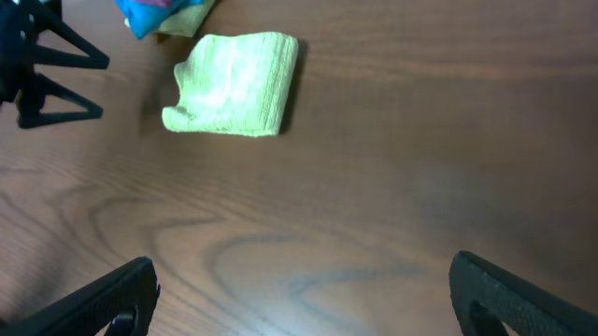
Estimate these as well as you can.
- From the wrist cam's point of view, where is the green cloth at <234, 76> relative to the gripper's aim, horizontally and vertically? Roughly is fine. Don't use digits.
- left: seven centimetres and up: two centimetres
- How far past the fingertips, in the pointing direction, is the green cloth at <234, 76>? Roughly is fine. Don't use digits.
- twenty-nine centimetres
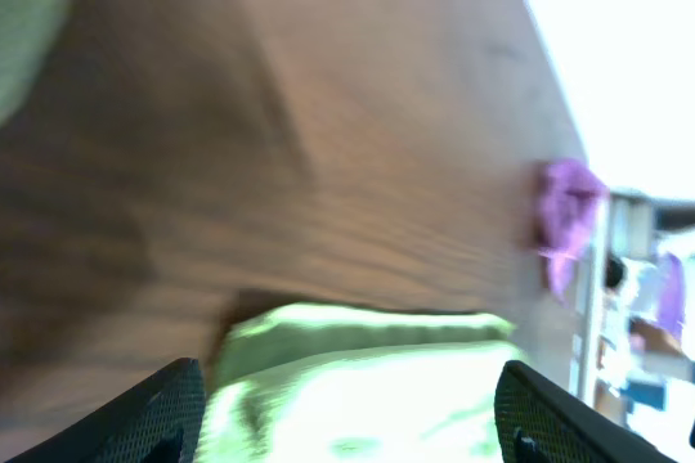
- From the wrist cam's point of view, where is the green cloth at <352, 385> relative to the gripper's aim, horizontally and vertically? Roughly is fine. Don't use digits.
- right: zero centimetres and down: seven centimetres
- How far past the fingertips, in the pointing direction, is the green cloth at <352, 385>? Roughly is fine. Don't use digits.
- seven centimetres
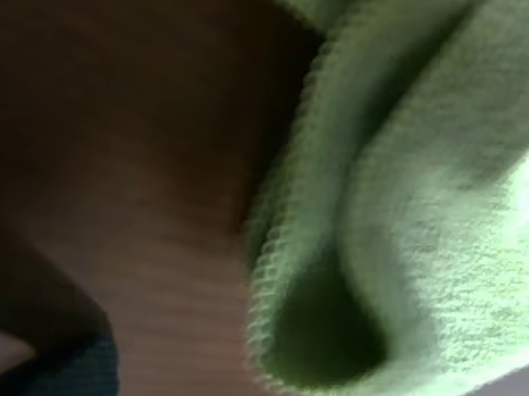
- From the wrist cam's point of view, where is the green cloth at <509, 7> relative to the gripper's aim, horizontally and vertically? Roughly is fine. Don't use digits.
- right: three centimetres and up: six centimetres
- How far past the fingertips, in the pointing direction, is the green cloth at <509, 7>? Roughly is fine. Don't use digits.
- two centimetres
